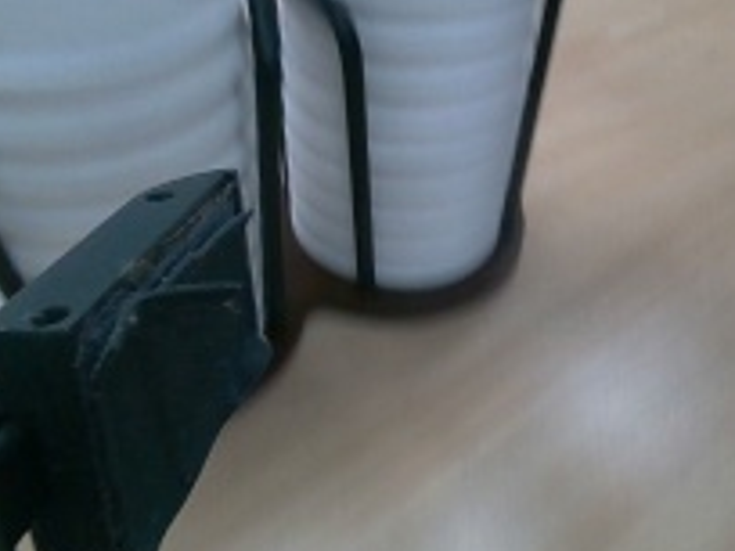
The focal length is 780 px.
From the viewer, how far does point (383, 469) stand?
259 mm

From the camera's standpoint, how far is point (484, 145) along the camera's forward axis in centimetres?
26.7

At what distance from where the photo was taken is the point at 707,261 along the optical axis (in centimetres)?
32.5

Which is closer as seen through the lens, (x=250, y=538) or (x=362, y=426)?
(x=250, y=538)

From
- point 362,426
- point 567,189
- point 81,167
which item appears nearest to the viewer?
point 81,167

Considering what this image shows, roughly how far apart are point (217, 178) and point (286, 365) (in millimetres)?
194

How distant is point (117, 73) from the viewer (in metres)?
0.188

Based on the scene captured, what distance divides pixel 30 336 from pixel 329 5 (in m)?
0.169

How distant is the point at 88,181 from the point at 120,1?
46 mm

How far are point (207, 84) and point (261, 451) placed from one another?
0.396 feet

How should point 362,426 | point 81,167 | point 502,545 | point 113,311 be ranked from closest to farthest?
point 113,311
point 81,167
point 502,545
point 362,426

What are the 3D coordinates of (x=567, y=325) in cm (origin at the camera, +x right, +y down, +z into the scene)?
(7.9, 2.0, 30.1)

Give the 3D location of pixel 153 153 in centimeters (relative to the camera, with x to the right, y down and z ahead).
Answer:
(-5.2, -3.1, 20.6)

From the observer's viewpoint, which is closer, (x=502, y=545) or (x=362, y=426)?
(x=502, y=545)

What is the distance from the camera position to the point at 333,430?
27.0cm

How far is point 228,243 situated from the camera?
9.8 centimetres

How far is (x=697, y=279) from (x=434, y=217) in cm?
12.5

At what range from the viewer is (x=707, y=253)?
12.95 inches

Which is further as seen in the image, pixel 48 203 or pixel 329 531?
pixel 329 531

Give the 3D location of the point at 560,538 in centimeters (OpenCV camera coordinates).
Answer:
(6.0, 8.1, 24.0)

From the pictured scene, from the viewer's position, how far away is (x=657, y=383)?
0.917 feet

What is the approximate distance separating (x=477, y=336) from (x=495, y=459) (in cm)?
5.3

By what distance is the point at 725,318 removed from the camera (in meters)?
0.302
